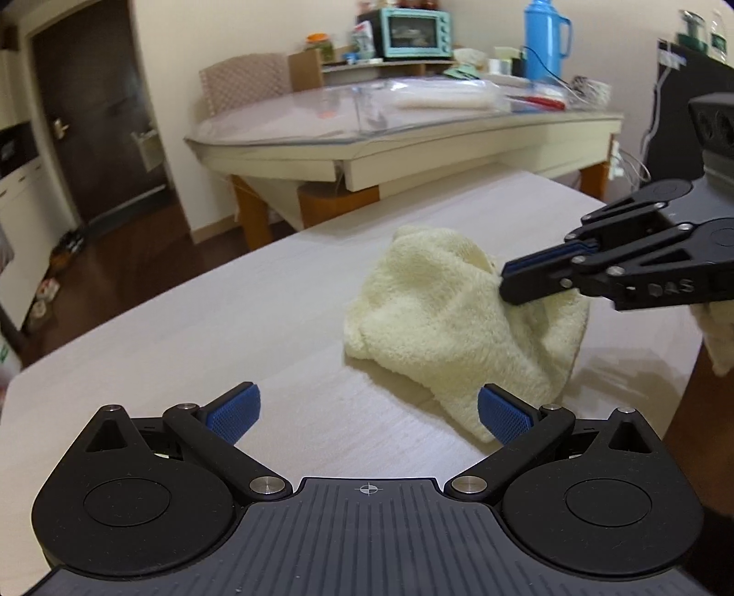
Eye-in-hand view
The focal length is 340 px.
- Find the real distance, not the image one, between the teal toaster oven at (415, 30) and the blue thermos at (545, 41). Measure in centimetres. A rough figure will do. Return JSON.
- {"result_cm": 98}
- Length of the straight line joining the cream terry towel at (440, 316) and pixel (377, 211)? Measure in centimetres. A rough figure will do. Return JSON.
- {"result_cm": 24}
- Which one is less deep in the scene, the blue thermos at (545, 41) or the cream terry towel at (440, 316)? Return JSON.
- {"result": "cream terry towel"}
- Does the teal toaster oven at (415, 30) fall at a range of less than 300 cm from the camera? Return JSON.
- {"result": true}
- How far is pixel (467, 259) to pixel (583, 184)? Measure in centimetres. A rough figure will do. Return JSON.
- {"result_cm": 100}
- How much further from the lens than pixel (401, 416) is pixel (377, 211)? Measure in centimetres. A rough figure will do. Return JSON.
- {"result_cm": 21}
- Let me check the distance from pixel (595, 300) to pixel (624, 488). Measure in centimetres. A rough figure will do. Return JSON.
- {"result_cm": 26}
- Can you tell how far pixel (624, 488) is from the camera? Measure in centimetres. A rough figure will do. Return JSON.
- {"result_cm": 5}
